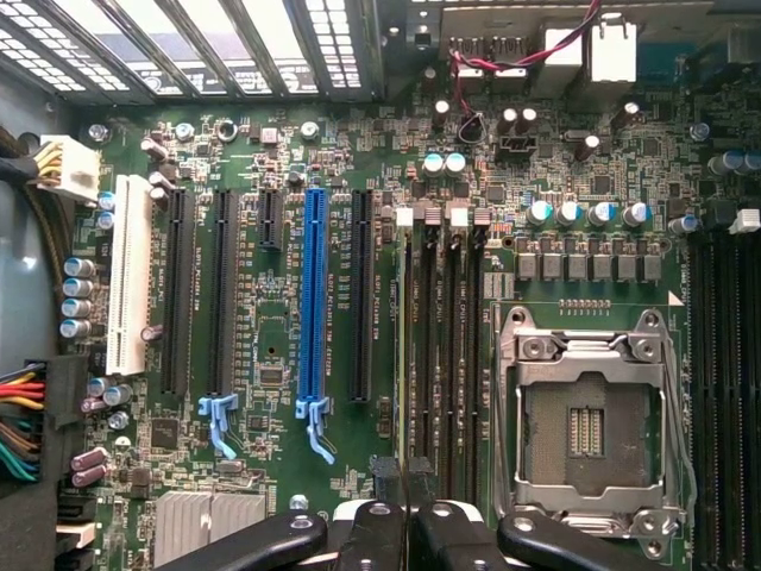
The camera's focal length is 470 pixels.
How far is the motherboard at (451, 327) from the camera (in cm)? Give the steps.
Actual size ≈ 26.4 cm
Opposite edges: (88, 328), (688, 327)
Apparent size = √((688 - 88)² + (328 - 327)²) = 600 px
Depth = focal length × actual size / apparent size = 470 × 26.4 / 600 = 20.7 cm
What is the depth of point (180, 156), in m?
0.21
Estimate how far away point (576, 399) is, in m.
0.19
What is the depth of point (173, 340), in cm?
20.1
